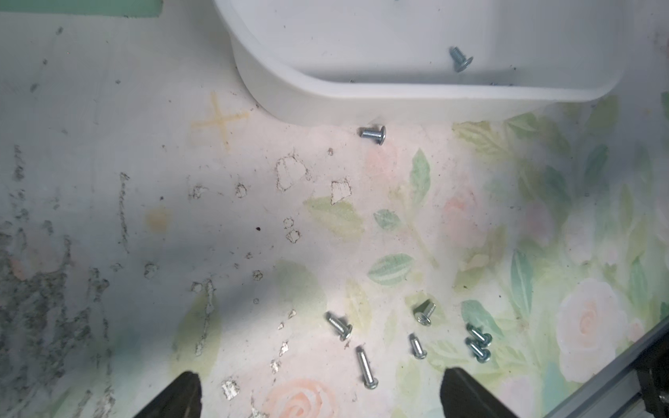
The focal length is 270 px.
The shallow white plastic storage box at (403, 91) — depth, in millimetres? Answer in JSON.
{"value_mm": 121}
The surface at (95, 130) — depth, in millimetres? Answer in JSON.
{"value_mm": 137}
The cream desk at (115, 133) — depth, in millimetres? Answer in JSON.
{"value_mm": 140}
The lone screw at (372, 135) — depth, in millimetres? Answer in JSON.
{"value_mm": 184}
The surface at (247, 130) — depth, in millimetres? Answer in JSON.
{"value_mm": 162}
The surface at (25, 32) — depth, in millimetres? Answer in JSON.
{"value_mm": 129}
